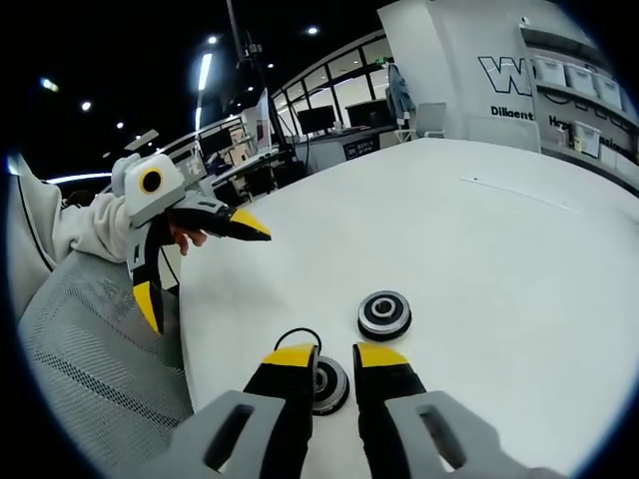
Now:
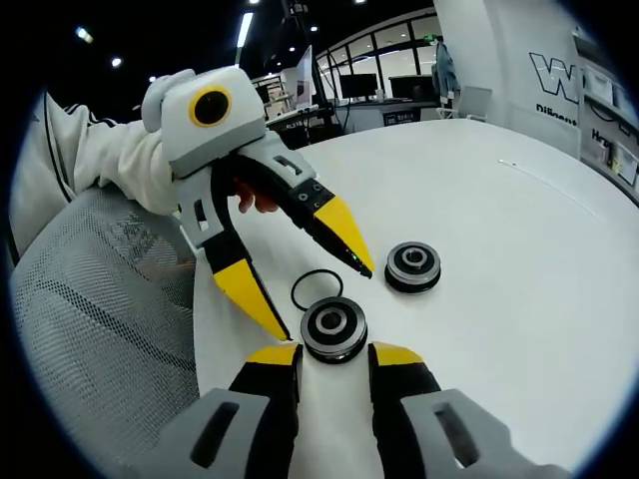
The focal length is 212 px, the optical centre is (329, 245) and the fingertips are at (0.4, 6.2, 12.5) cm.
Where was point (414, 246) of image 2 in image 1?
[382, 296]
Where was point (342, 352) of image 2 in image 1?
[328, 405]
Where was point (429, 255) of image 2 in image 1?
[398, 303]
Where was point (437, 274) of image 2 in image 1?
[408, 318]
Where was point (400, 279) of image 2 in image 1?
[373, 331]
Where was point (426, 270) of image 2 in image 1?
[397, 318]
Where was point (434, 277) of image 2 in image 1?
[406, 322]
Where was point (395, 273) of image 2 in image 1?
[368, 327]
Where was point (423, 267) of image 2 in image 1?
[394, 316]
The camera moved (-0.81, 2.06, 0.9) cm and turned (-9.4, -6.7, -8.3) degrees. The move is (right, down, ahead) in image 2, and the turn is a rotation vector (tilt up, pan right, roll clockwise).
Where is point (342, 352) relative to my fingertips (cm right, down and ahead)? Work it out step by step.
In image 1: (328, 405)
Lens distortion: too large to triangulate
Depth ≈ 10.9 cm
Right of the camera ≈ 0.7 cm
Down from the camera ≈ 6.1 cm
From the fingertips = (right, down, depth) - fingertips = (0.7, 6.1, 10.9) - (0.4, 6.2, 12.5) = (0.3, -0.1, -1.6) cm
If I closed now, would that point be between the fingertips? yes
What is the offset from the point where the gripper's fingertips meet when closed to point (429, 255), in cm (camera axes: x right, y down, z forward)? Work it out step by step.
In image 1: (398, 303)
Lens distortion: too large to triangulate
Depth ≈ 14.5 cm
Right of the camera ≈ 7.5 cm
Down from the camera ≈ 0.8 cm
From the fingertips = (right, down, depth) - fingertips = (7.5, 0.8, 14.5) - (0.4, 6.2, 12.5) = (7.1, -5.4, 2.0) cm
If I closed now, would that point be between the fingertips? no
